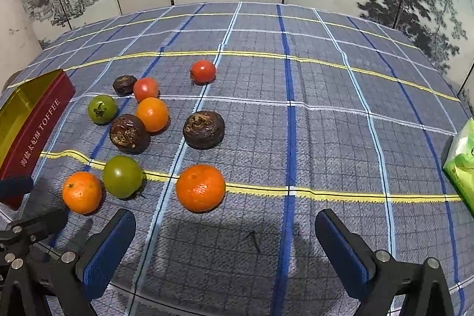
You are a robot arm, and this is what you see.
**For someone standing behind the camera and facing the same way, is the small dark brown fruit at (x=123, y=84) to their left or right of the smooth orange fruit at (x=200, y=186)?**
left

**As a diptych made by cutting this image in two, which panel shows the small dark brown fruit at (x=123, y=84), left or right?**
left

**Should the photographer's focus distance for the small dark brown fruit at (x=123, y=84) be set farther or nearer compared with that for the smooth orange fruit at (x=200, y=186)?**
farther

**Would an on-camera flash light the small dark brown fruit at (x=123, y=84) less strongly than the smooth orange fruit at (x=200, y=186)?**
yes

